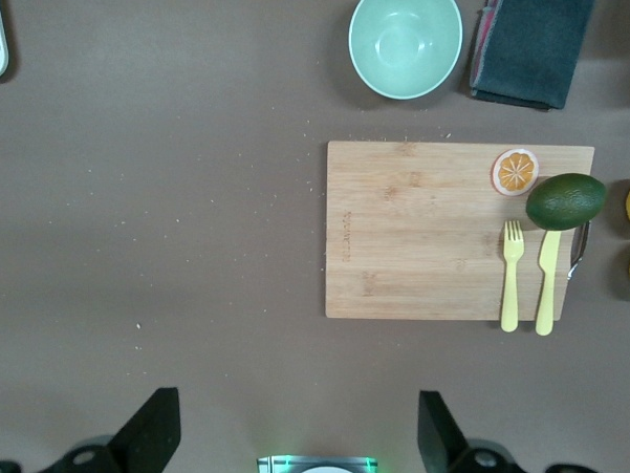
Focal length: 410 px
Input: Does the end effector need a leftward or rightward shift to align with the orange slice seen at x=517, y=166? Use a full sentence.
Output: From the hand's current position, the orange slice seen at x=517, y=166 is to the right.
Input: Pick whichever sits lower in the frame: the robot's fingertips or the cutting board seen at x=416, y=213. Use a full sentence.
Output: In the frame, the robot's fingertips appear lower than the cutting board seen at x=416, y=213.
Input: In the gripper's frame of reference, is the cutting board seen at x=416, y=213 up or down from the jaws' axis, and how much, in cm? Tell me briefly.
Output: You'd move 6.8 cm up.
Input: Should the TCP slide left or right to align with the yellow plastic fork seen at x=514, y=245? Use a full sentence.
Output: Relative to the end effector, the yellow plastic fork seen at x=514, y=245 falls on the right.
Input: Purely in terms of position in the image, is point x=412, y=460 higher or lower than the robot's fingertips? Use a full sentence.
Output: In the image, point x=412, y=460 appears lower than the robot's fingertips.
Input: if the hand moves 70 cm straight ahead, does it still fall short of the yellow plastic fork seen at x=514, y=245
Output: no
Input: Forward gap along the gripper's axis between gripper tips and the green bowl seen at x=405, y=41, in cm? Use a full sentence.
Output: The gripper's remaining advance to be level with the green bowl seen at x=405, y=41 is 32.9 cm.
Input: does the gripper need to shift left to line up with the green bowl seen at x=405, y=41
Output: no
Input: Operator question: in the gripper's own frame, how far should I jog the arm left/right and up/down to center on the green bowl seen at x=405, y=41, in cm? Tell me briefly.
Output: The gripper should go 10.0 cm right and 26.5 cm up.
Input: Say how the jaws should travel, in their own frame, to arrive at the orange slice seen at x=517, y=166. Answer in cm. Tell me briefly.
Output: Move 24.4 cm right, 12.6 cm up and 34.5 cm forward.
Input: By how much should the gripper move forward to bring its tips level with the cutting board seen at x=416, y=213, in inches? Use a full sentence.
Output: For the fingertips to be even with the cutting board seen at x=416, y=213, the arm must advance 14.3 in.
